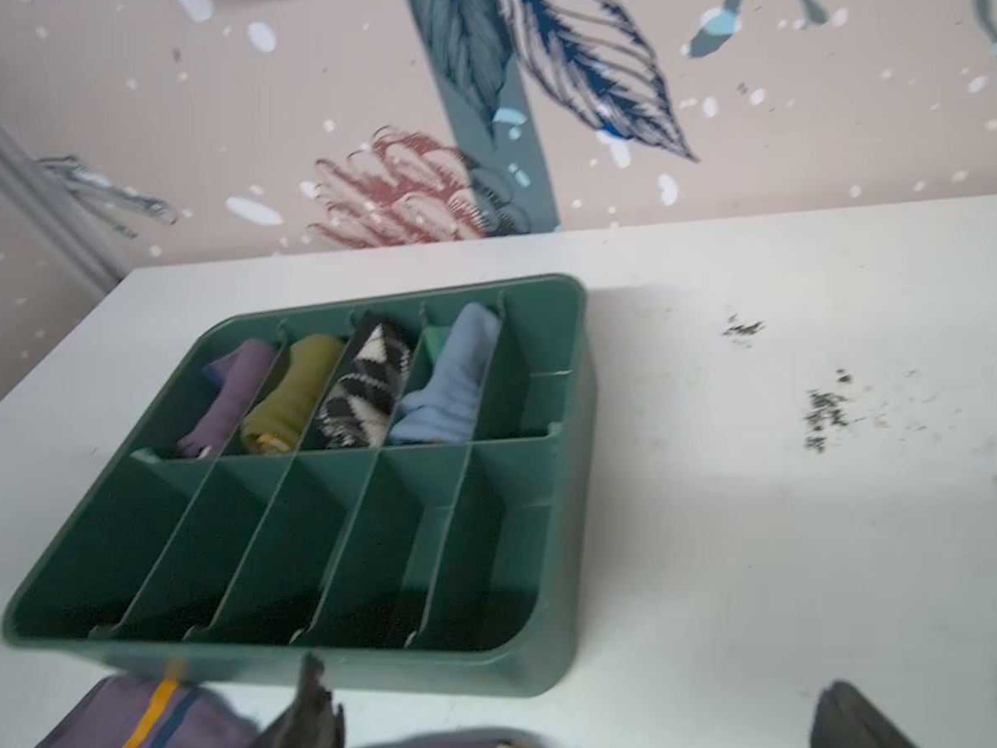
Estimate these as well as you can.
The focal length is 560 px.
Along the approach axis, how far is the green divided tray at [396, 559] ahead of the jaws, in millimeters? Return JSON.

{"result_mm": 203}

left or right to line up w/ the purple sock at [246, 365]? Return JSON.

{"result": "left"}

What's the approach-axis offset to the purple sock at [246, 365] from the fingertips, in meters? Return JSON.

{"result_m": 0.309}

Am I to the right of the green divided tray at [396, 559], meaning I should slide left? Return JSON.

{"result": true}

